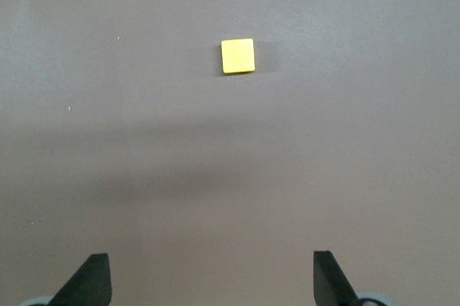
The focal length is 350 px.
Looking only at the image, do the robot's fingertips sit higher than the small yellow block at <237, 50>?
no

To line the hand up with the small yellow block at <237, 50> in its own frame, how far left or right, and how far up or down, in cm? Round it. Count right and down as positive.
(2, -14)

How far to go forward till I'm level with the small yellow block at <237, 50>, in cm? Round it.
40

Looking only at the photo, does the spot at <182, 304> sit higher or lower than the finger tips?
lower

